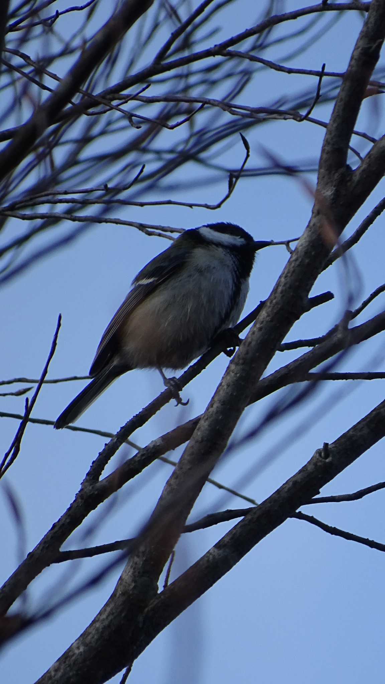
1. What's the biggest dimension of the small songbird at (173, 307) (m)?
0.108 metres
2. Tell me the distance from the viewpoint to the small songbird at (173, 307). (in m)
0.416 metres
